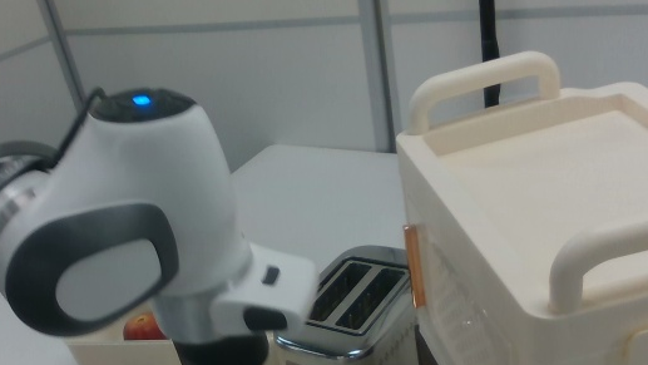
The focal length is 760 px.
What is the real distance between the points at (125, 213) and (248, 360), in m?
0.177
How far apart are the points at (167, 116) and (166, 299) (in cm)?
13.6
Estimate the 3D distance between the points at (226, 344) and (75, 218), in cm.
16.7
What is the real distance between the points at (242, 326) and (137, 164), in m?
0.148
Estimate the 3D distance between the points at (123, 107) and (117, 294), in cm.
12.1
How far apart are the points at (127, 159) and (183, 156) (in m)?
0.036
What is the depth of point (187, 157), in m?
0.490
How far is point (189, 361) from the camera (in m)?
0.601
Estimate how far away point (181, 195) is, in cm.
49.7
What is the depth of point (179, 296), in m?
0.545
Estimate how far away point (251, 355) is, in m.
0.601
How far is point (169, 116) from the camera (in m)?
0.482
